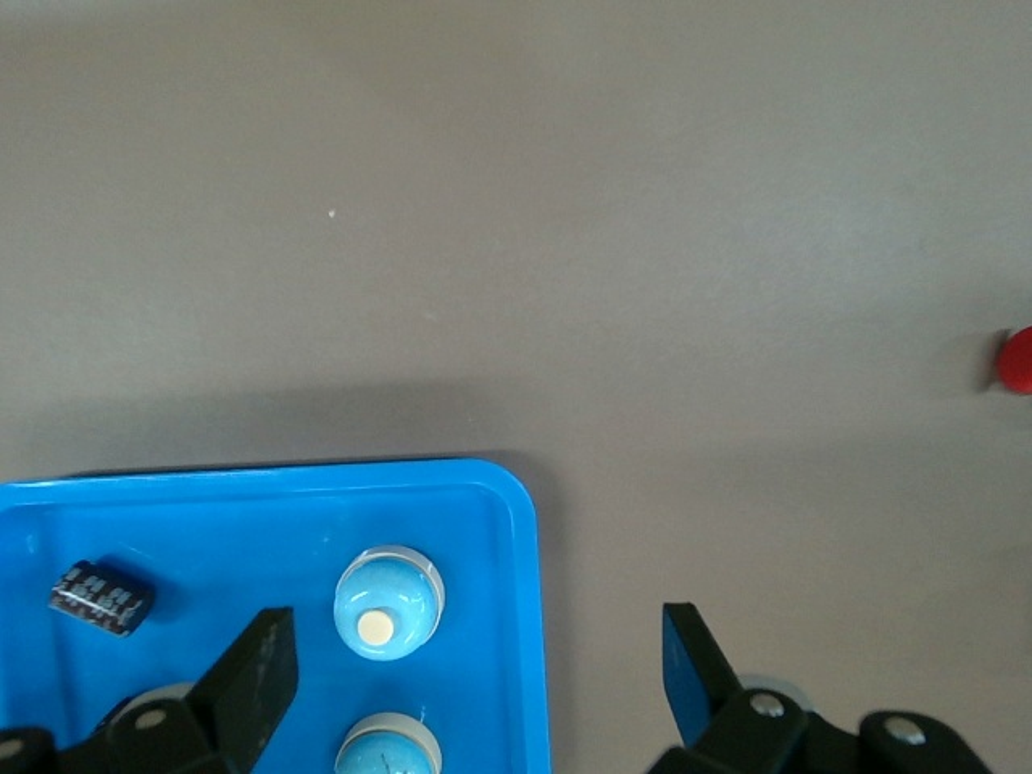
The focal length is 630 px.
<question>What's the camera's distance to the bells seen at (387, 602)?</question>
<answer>13.6 inches.</answer>
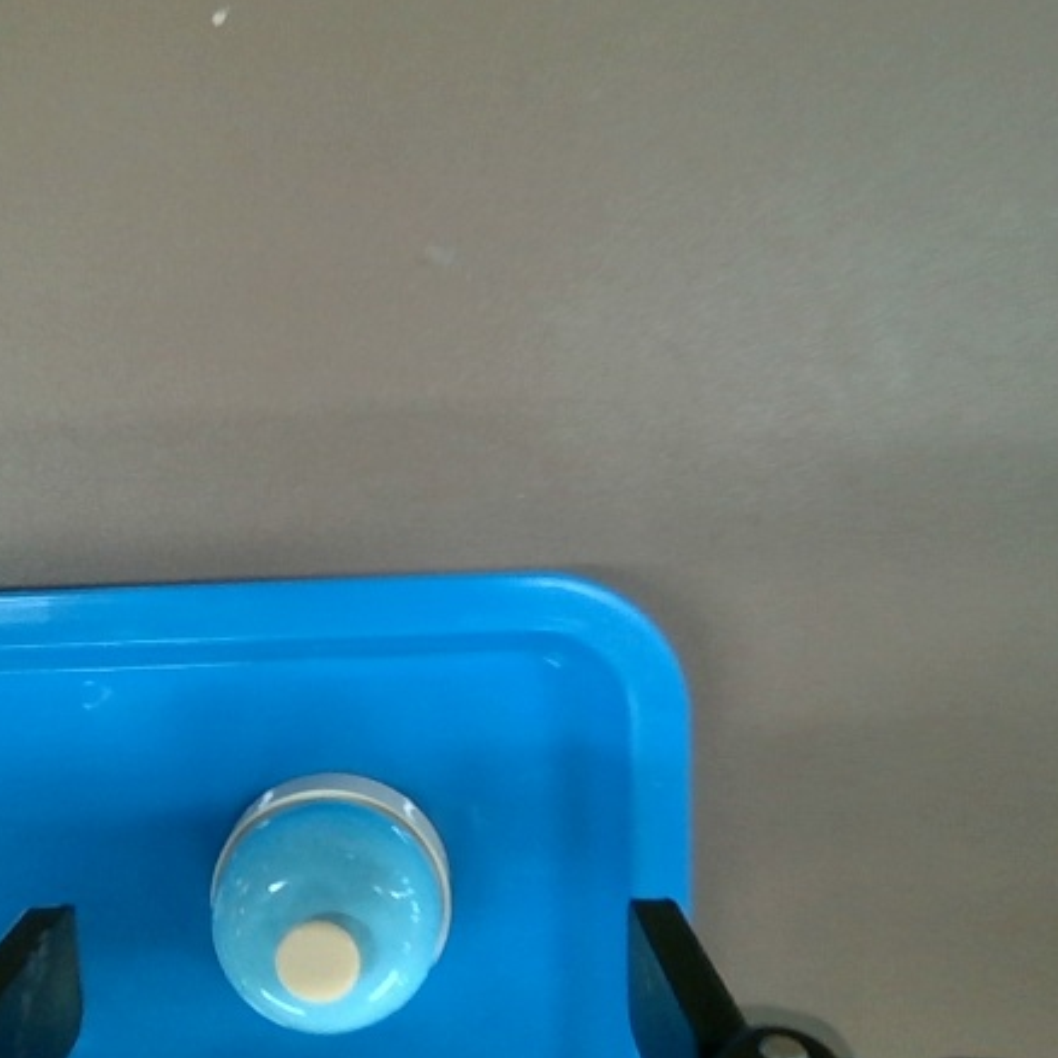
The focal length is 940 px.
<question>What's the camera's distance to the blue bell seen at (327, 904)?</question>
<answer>8.8 inches.</answer>
